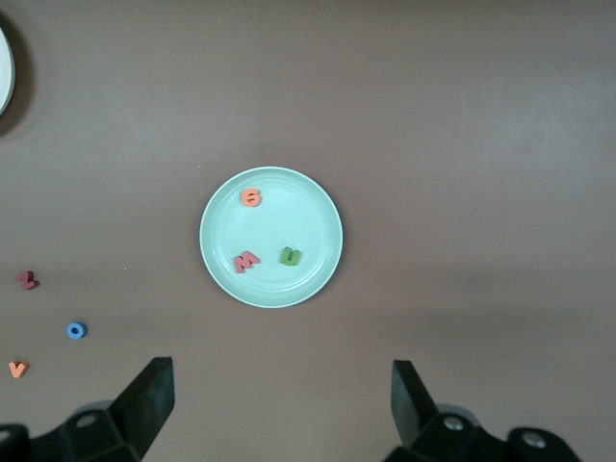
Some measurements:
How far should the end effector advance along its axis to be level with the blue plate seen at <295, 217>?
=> 14.7 in
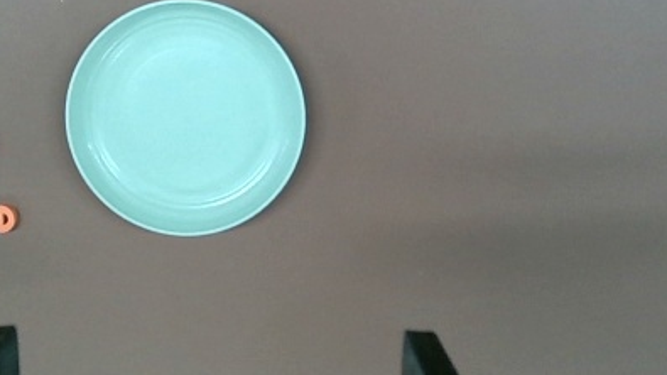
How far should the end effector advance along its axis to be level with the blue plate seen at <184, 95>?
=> 15.6 in
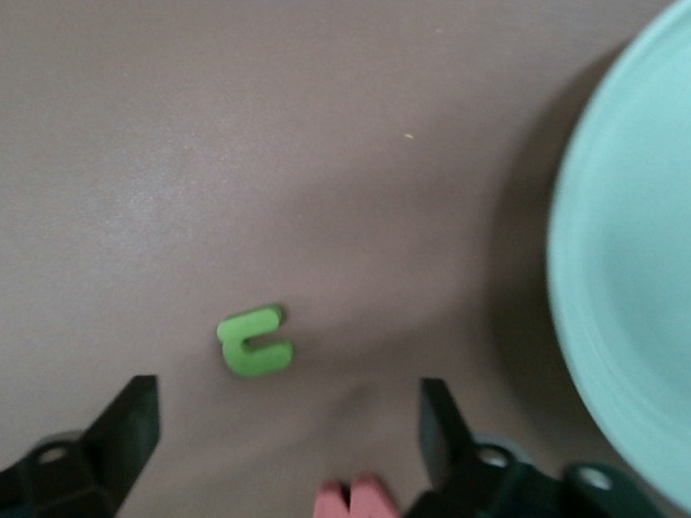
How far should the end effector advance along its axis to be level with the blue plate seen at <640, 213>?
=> 0.4 in
